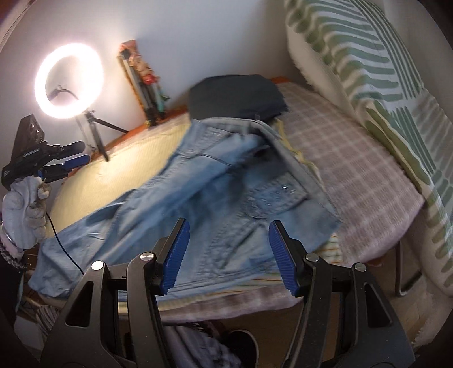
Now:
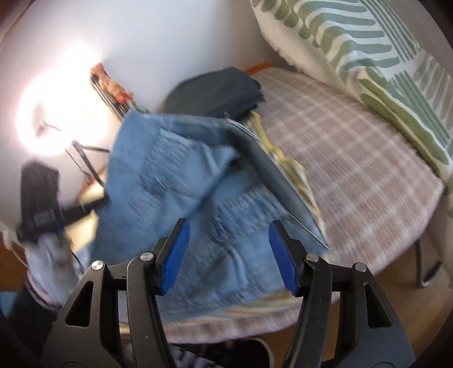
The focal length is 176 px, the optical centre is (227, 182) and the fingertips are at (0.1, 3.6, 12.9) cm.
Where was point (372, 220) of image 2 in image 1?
[368, 214]
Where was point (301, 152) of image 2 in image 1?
[316, 158]
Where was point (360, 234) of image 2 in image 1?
[359, 223]
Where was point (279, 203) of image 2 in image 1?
[302, 191]
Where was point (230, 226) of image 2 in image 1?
[262, 205]
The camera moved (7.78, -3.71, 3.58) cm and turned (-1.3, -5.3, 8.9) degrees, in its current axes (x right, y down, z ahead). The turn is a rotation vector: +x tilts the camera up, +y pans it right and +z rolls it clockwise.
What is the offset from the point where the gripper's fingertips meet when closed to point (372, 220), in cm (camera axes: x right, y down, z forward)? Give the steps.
In image 1: (368, 214)
Lens distortion: too large to triangulate
Estimated depth ≈ 16.0 cm
Right of the camera ≈ 18.3 cm
Down from the camera ≈ 4.8 cm
Offset = (right, down, depth) - fingertips = (18.3, 4.8, 16.0) - (0.1, 3.6, 12.9) = (18.2, 1.2, 3.1) cm
Would closing now pinch that exact spot? no
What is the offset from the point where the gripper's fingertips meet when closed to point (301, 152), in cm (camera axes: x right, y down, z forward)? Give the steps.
In image 1: (316, 158)
Lens distortion: too large to triangulate
Estimated depth ≈ 27.7 cm
Right of the camera ≈ 12.6 cm
Down from the camera ≈ -5.1 cm
Offset = (right, down, depth) - fingertips = (12.6, -5.1, 27.7) - (0.1, 3.6, 12.9) = (12.5, -8.7, 14.8) cm
Would closing now pinch that exact spot? no
